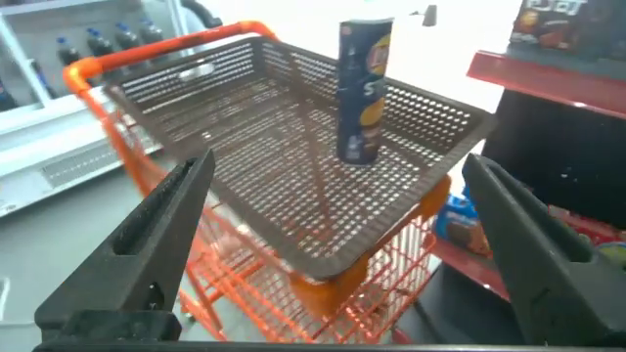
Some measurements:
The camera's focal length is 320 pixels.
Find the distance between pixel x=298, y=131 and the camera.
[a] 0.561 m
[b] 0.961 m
a
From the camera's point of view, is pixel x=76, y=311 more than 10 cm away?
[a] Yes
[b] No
b
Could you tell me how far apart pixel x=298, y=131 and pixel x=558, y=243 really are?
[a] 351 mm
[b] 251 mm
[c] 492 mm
c
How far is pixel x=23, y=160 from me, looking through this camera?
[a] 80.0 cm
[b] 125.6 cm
b
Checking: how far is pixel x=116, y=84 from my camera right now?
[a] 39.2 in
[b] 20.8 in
b
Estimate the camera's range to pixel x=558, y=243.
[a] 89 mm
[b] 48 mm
a
